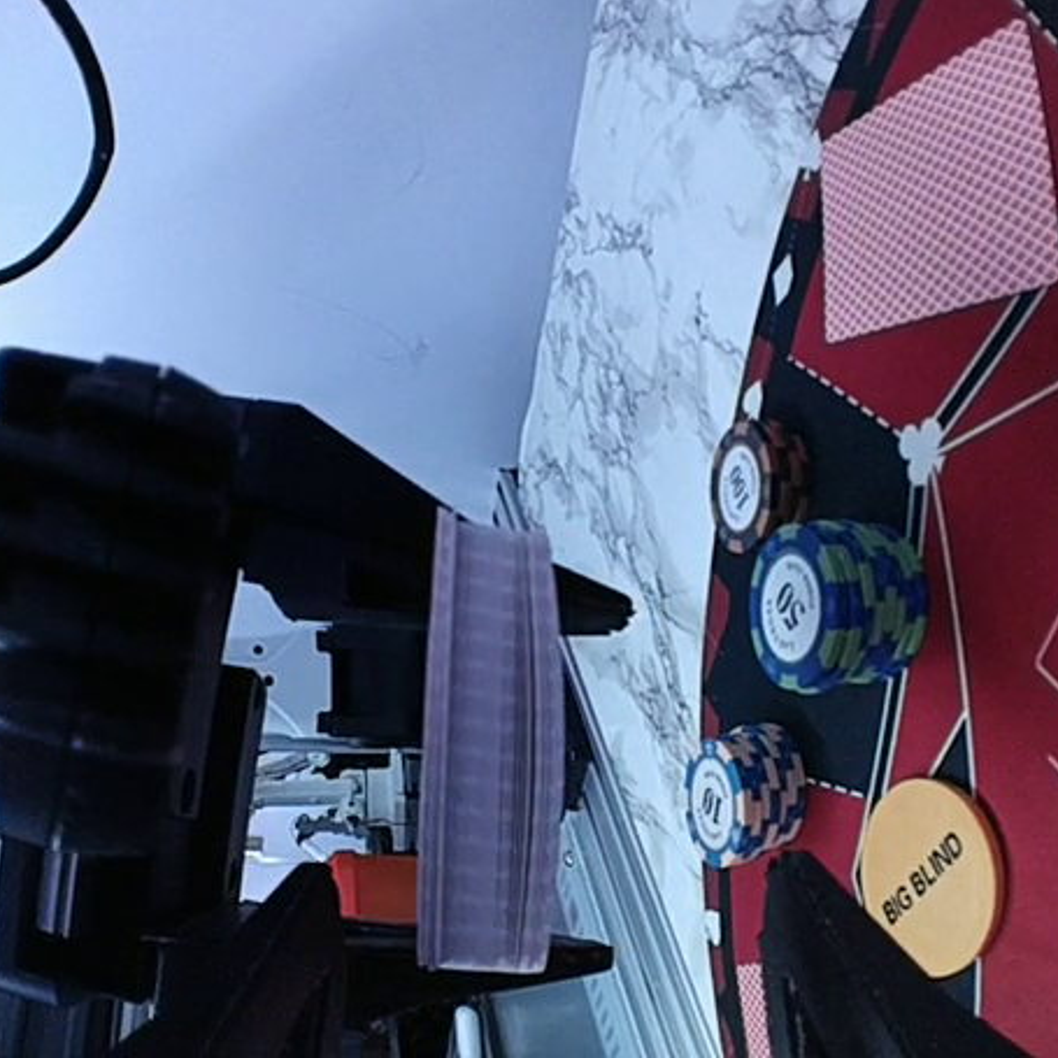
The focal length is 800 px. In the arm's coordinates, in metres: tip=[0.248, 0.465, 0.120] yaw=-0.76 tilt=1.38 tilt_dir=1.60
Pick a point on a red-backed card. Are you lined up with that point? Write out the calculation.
Red-backed card: at (940, 187)
Where the gripper would land if lowered straight down: (555, 900)
Offset right in the image: about -0.007 m (measured in the arm's xy plane; from this camera angle, the point appears right of the landing spot)
Offset up in the image: about 0.142 m
Image right, in the arm's axes = (cos(yaw), sin(yaw)) = (cos(-0.76), sin(-0.76)) = (0.725, -0.689)
Image up, in the arm's axes = (-sin(yaw), cos(yaw)) = (0.689, 0.725)
Move = offset right * image right + offset up * image up = -0.007 * (0.725, -0.689) + 0.142 * (0.689, 0.725) = (0.093, 0.108) m
New position = tip + move = (0.248, 0.465) + (0.093, 0.108) = (0.341, 0.573) m
Distance to move = sqrt(0.093^2 + 0.108^2) = 0.143 m
Lined up (within 0.02 m)? 0.143 >= 0.02, so no
